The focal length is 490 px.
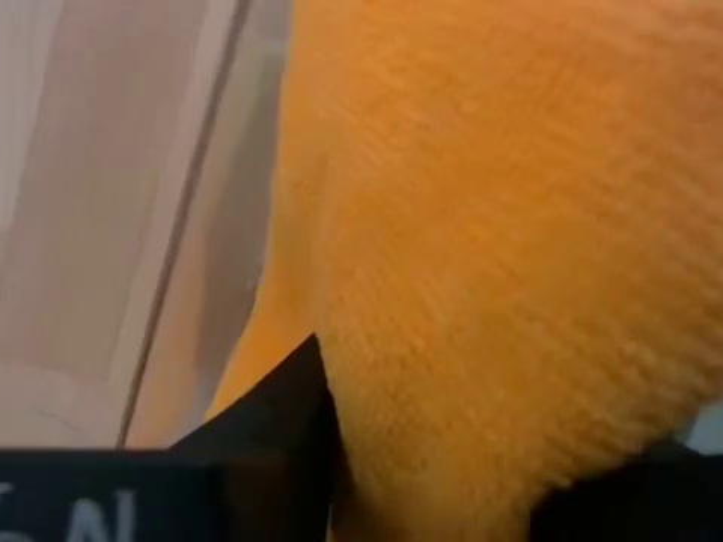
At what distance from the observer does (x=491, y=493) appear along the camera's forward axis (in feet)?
0.211

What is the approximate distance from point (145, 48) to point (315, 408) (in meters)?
0.149

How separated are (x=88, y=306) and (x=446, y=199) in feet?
0.505

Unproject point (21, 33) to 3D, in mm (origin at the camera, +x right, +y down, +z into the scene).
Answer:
(-115, -80, 158)

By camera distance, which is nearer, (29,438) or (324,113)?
(324,113)

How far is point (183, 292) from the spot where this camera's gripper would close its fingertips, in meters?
0.096

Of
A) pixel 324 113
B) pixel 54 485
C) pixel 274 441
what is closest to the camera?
pixel 54 485

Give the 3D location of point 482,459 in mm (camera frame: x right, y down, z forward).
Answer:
(16, 25, 65)

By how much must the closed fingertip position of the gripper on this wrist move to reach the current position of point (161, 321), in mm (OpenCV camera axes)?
(-78, 0, 66)

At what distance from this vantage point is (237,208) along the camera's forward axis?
17.2cm

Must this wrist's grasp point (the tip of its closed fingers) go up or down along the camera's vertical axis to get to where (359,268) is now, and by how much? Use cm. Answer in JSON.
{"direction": "up", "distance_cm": 1.9}

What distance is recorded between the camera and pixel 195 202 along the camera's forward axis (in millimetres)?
171

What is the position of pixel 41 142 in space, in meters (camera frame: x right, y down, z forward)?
(-0.111, -0.045, 0.163)

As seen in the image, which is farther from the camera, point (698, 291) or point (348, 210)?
point (348, 210)

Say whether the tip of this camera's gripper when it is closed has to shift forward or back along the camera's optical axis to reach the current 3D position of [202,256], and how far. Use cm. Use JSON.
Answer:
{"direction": "forward", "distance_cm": 6.4}

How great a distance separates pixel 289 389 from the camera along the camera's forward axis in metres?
0.075

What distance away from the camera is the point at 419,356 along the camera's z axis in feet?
0.229

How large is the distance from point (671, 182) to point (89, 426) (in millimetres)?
197

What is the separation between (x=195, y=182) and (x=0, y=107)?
0.232 feet

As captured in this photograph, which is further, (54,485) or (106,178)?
(106,178)

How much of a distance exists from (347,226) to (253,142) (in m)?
0.104

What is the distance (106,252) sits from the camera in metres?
0.170

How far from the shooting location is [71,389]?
0.577 feet

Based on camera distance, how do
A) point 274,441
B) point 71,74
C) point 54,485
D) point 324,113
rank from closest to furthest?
point 54,485 < point 274,441 < point 324,113 < point 71,74

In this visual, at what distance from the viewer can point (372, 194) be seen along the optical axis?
0.076 meters

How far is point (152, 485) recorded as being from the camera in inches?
1.30
